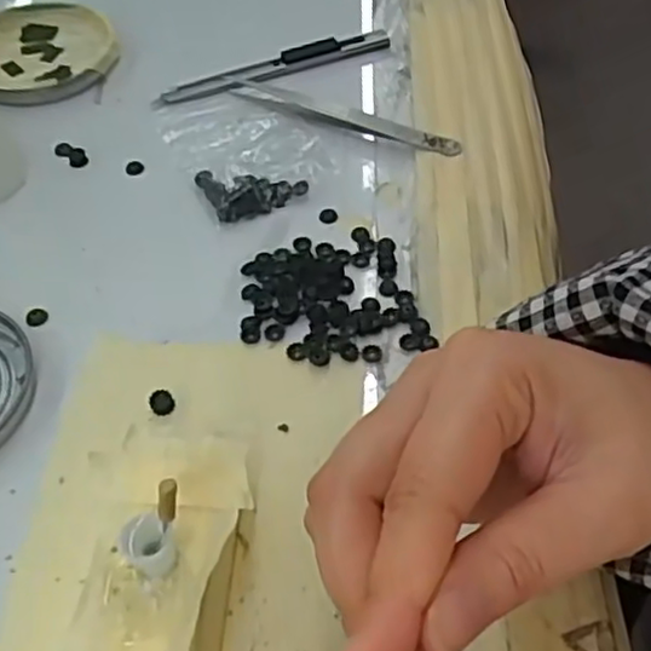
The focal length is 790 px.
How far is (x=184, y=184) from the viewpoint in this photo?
381 mm

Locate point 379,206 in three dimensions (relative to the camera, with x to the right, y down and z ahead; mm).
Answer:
(26, -56, 367)

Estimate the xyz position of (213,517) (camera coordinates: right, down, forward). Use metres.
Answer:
(-0.033, 0.057, 0.241)

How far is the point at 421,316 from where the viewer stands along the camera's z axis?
322 mm

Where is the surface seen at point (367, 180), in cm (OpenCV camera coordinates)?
(2.0, -6.9, 37.4)

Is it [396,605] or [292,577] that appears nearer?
[396,605]

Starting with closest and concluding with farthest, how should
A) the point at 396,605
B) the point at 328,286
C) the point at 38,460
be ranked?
1. the point at 396,605
2. the point at 38,460
3. the point at 328,286

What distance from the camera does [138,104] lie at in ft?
1.375

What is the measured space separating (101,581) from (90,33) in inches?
12.89

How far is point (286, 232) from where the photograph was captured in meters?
0.358

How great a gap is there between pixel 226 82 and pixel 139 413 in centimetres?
19.9

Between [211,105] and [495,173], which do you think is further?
[211,105]

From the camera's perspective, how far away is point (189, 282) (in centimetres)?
34.6

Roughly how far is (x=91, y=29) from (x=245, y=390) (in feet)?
0.843

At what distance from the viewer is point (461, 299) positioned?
0.326 m

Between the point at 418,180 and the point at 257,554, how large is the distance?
0.624ft

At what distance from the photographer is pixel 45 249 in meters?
0.356

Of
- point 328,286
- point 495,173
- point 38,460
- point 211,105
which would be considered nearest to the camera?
point 38,460

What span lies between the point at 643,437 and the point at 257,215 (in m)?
0.219

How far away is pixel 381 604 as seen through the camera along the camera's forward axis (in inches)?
6.36

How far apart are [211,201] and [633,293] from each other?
207mm

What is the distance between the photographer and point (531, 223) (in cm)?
35.4

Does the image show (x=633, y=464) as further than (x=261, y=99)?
No
